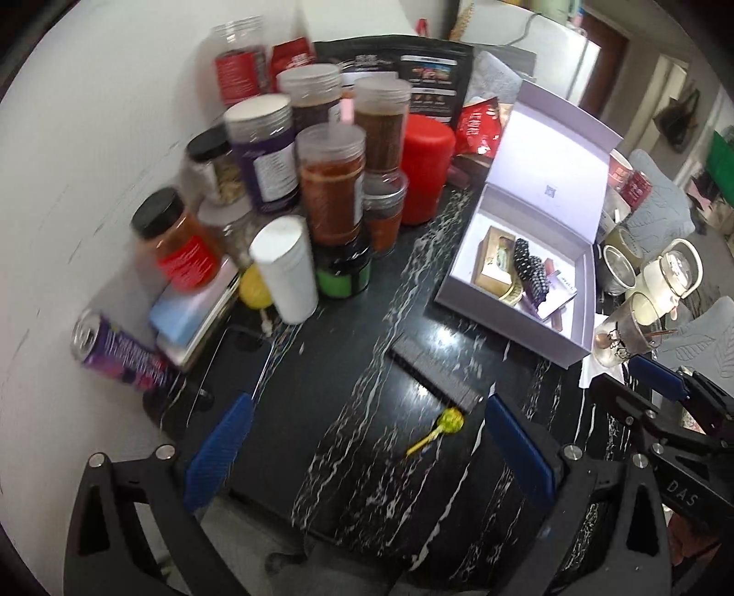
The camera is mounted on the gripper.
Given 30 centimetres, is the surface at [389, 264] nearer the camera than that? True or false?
false
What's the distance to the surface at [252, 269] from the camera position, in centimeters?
31.0 centimetres
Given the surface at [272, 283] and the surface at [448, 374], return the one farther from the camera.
the surface at [448, 374]
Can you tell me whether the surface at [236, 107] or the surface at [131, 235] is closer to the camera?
the surface at [236, 107]
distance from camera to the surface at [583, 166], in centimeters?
34.8 centimetres
